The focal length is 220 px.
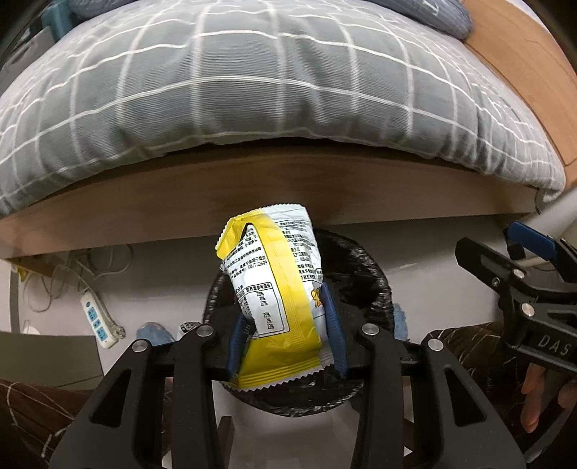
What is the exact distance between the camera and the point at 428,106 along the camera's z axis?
120 mm

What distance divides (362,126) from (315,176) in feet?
0.278

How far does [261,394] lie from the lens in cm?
25.3

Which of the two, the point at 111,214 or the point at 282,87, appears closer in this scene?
the point at 282,87

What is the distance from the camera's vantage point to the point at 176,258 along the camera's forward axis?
1.764 feet

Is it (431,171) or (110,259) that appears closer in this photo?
(431,171)

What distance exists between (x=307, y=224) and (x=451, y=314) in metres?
0.780

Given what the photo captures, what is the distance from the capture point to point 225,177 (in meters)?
0.188

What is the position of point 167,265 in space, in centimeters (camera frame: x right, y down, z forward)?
(-31.5, 7.5, 52.8)

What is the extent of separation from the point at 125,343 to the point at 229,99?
2.107 ft

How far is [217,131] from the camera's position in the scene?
117mm

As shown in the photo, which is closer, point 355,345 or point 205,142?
point 355,345

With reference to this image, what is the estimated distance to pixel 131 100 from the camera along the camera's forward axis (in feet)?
0.280

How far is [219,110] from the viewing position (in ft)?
0.345

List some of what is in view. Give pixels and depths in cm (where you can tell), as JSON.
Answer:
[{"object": "black-lined trash bin", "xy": [364, 274], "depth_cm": 32.9}, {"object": "power strip", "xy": [96, 318]}]

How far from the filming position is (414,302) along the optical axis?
1.929ft

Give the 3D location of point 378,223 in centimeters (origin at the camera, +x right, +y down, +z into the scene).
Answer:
(29.3, -4.2, 66.1)

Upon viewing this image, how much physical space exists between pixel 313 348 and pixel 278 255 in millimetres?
46
